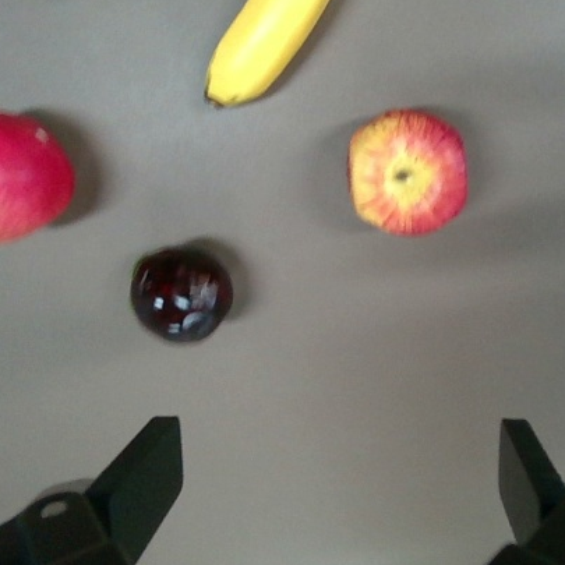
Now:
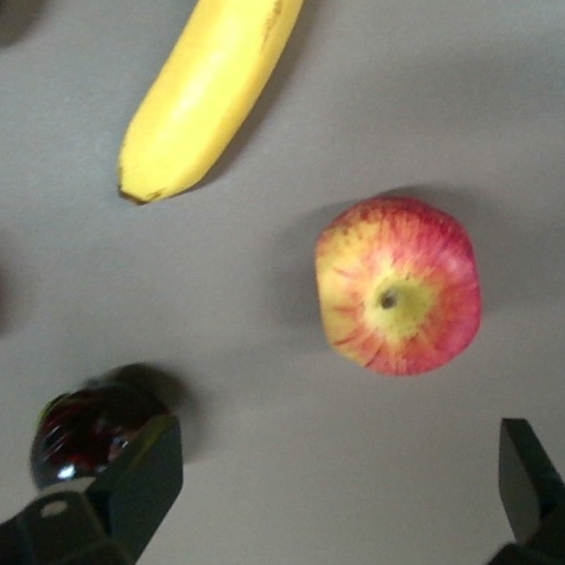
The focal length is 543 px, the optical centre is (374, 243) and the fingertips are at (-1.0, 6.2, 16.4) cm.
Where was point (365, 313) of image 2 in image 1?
[385, 183]
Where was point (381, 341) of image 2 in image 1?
[395, 205]
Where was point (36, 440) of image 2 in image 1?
[135, 280]
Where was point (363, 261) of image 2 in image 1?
[385, 145]
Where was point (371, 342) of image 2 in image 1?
[388, 205]
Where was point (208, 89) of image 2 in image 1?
[279, 19]
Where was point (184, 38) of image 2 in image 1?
out of view
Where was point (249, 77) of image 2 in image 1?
[309, 11]
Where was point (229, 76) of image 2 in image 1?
[295, 9]
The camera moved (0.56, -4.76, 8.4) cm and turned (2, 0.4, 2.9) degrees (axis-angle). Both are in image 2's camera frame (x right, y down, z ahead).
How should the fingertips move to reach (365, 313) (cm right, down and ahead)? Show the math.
In image 1: (385, 183)
Lens distortion: small
Without the rotation = (385, 183) rotated by (-2, -0.4, -2.9) degrees = (379, 202)
Disparity in y = 202 - 313 = -111 px
Pixels from centre = 202 - 243 = -41 px
Depth = (focal length * move down - pixels from centre * move ahead) / disparity = (543 * (-4.76) - (-41) * 8.4) / (-111) = (-2584.68 - (-344.4)) / (-111) = -2240.28 / (-111) = 20.2 cm
Right of the camera = (x - centre x) * depth / focal length = (365 - 374) * 20.2 / 543 = -0.3 cm
Down from the camera = (y - centre y) * depth / focal length = (313 - 243) * 20.2 / 543 = 2.6 cm
From the fingertips = (right, down, depth) - fingertips = (-0.3, 2.6, 20.2) - (-1.0, 6.2, 16.4) = (0.7, -3.6, 3.8) cm
Between the fingers? no
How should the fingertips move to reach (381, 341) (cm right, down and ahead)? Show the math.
In image 1: (395, 205)
Lens distortion: small
Without the rotation = (395, 205) rotated by (-2, -0.4, -2.9) degrees = (390, 223)
Disparity in y = 223 - 341 = -118 px
Pixels from centre = 223 - 243 = -20 px
Depth = (focal length * move down - pixels from centre * move ahead) / disparity = (543 * (-4.76) - (-20) * 8.4) / (-118) = (-2584.68 - (-168)) / (-118) = -2416.68 / (-118) = 20.5 cm
Right of the camera = (x - centre x) * depth / focal length = (381 - 374) * 20.5 / 543 = 0.3 cm
Down from the camera = (y - centre y) * depth / focal length = (341 - 243) * 20.5 / 543 = 3.7 cm
From the fingertips = (right, down, depth) - fingertips = (0.3, 3.7, 20.5) - (-1.0, 6.2, 16.4) = (1.3, -2.5, 4.1) cm
Between the fingers? no
